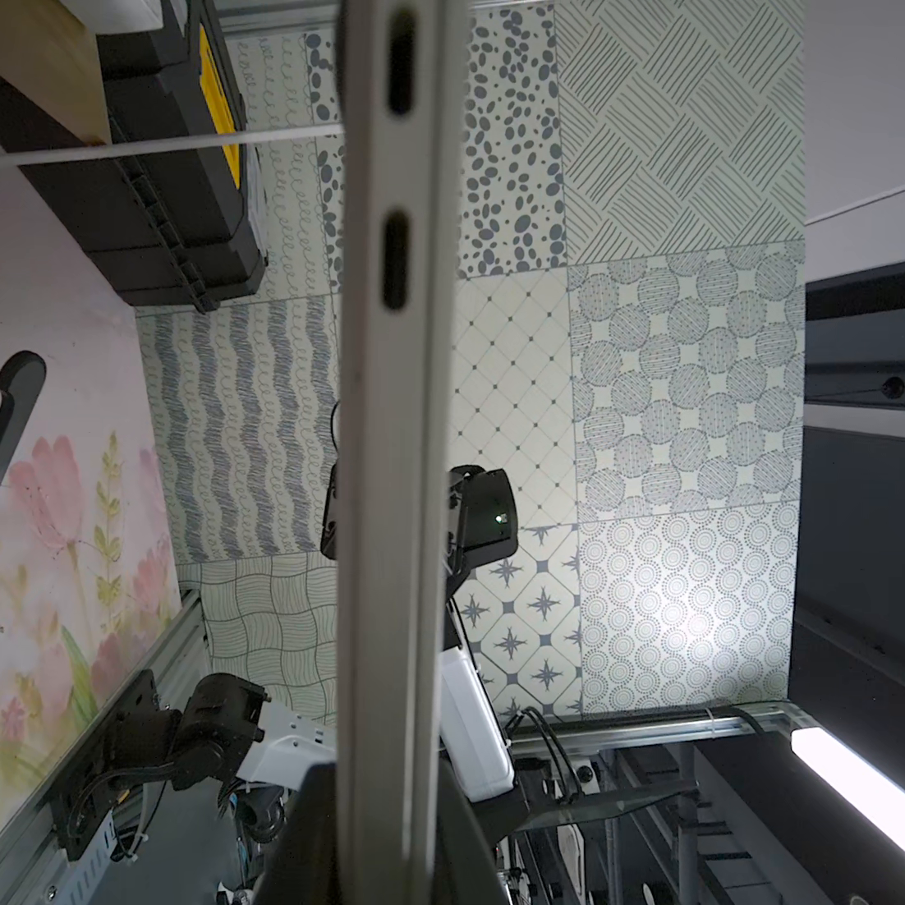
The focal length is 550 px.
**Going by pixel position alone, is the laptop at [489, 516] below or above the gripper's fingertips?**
above

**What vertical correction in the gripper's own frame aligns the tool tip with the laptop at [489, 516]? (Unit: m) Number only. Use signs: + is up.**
-0.15

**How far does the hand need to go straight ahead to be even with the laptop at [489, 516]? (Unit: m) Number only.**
0.35

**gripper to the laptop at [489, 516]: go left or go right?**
right

